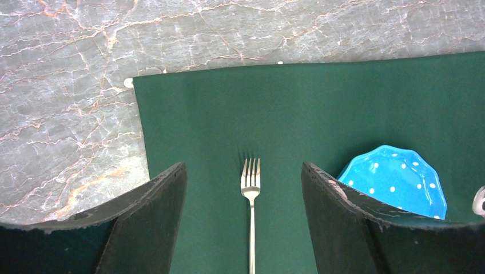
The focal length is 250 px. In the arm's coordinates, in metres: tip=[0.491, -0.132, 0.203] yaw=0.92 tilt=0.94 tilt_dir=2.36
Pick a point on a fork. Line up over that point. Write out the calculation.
Fork: pixel (250, 177)
Where the gripper would land: (220, 158)
Offset right in the image ≈ 0.039 m
Offset up in the image ≈ -0.026 m
Image right, in the arm's axes = (cos(yaw), sin(yaw)) = (cos(0.92), sin(0.92)) = (0.606, 0.796)
Image up, in the arm's axes = (-sin(yaw), cos(yaw)) = (-0.796, 0.606)
Move = offset right × image right + offset up × image up = 0.039 × (0.606, 0.796) + (-0.026) × (-0.796, 0.606) = (0.044, 0.015) m
Target = tip + move = (0.491, -0.132) + (0.044, 0.015) = (0.535, -0.117) m
Distance to move = √(0.044² + 0.015²) = 0.046 m
Lined up already (within 0.02 m)? 0.046 ≥ 0.02, so no
